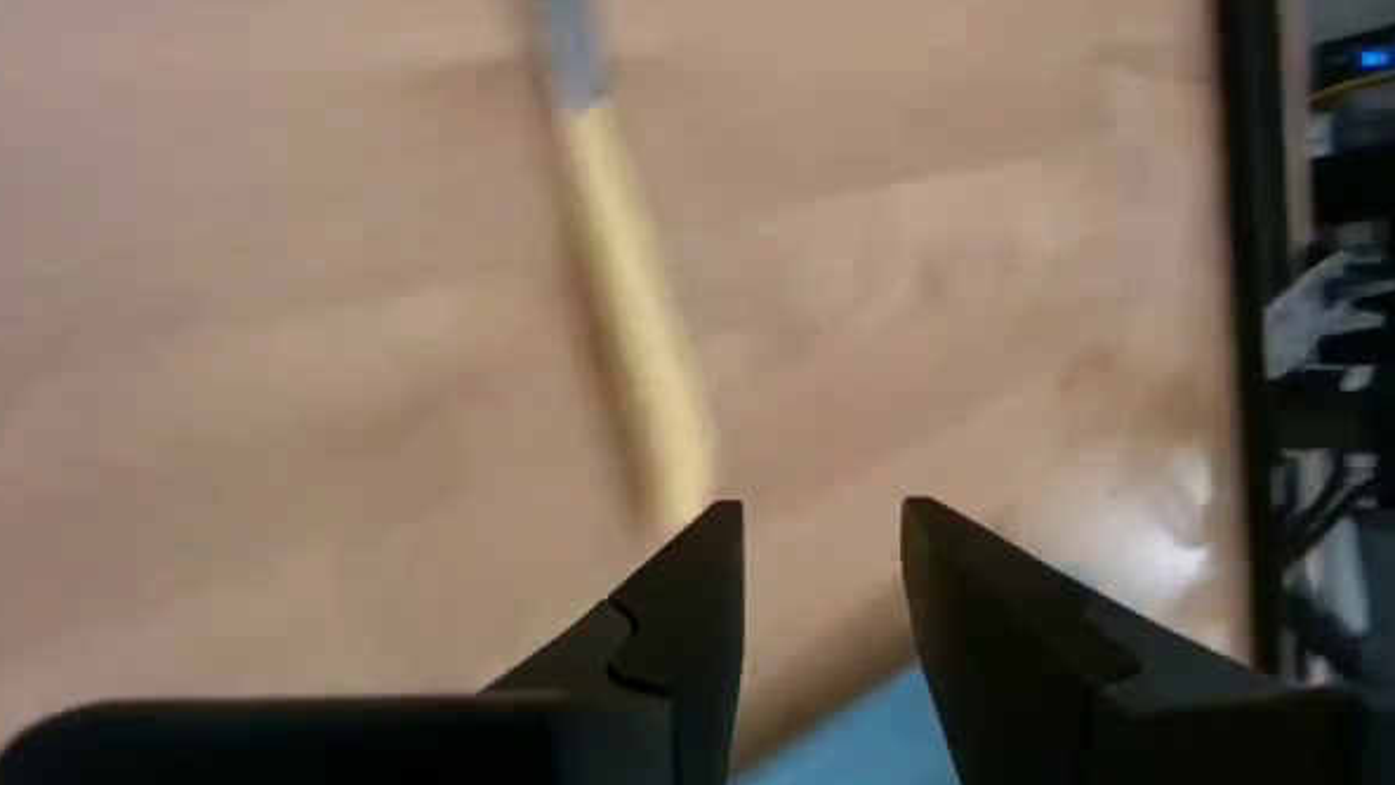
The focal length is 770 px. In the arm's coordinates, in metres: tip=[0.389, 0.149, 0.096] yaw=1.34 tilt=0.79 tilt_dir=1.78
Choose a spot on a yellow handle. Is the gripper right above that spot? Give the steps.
Yellow handle: at (625, 312)
Spot straight below the gripper: (501, 455)
Error right in the image ≈ 0.034 m
Error up in the image ≈ 0.036 m
Image right, in the arm's axes = (cos(yaw), sin(yaw)) = (cos(1.34), sin(1.34)) = (0.229, 0.973)
Image up, in the arm's axes = (-sin(yaw), cos(yaw)) = (-0.973, 0.229)
Move = error right × image right + error up × image up = 0.034 × (0.229, 0.973) + 0.036 × (-0.973, 0.229) = (-0.027, 0.041) m
Target = tip + move = (0.389, 0.149) + (-0.027, 0.041) = (0.362, 0.190) m
Length of the move = √((-0.027)² + 0.041²) = 0.049 m
Lined up (within 0.02 m)? 0.049 ≥ 0.02, so no
